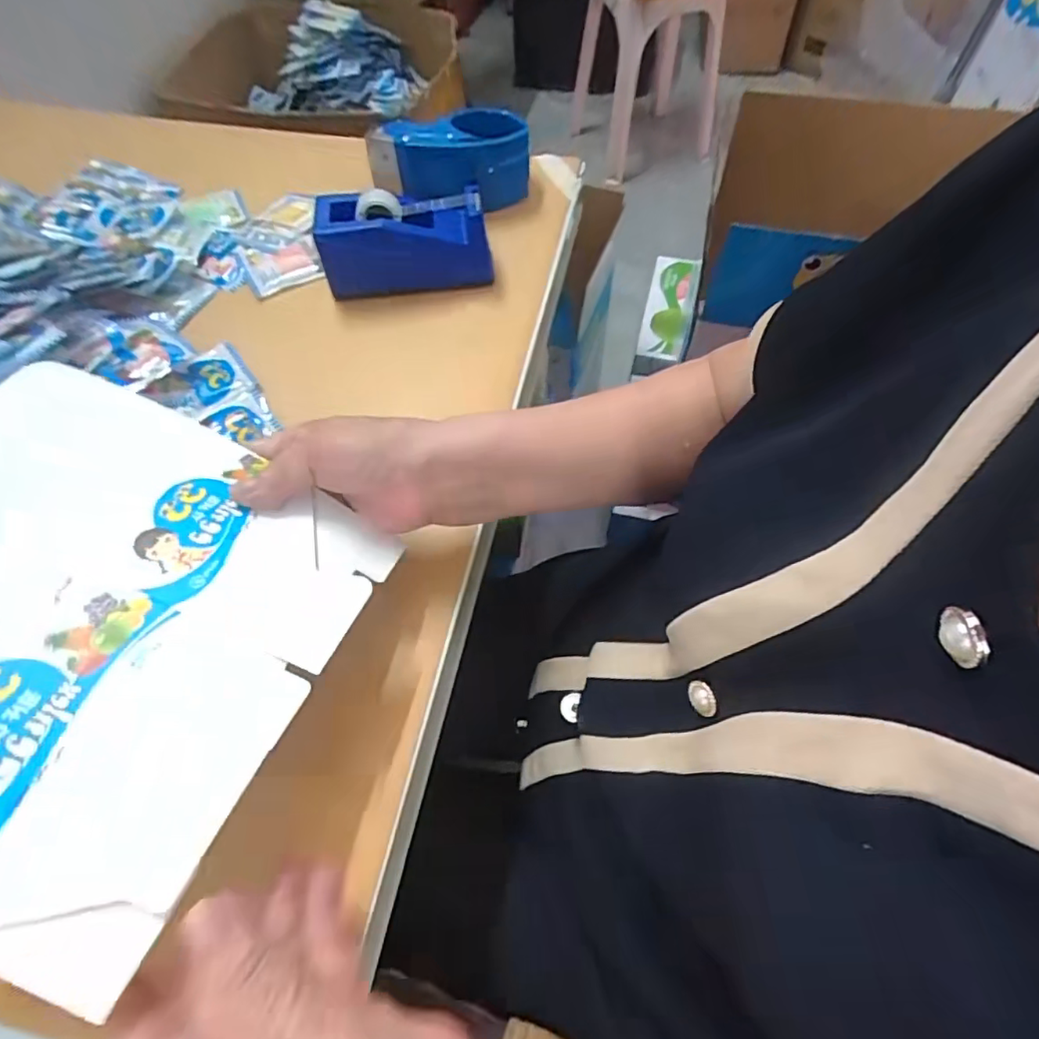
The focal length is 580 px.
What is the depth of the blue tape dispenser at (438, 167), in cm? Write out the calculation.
Edge pixels: (368, 158), (530, 158)
Actual size: about 16.4 cm
Apparent size = 530 - 368 = 162 px
Distance from the camera = focal length * actual size / apparent size = 580 * 16.4 / 162 = 58.7 cm
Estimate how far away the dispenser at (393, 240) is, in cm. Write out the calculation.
Edge pixels: (315, 246), (486, 230)
Actual size: about 15.5 cm
Apparent size = sqrt((486 - 315)^2 + (246 - 230)^2) = 172 px
Distance from the camera = focal length * actual size / apparent size = 580 * 15.5 / 172 = 52.3 cm
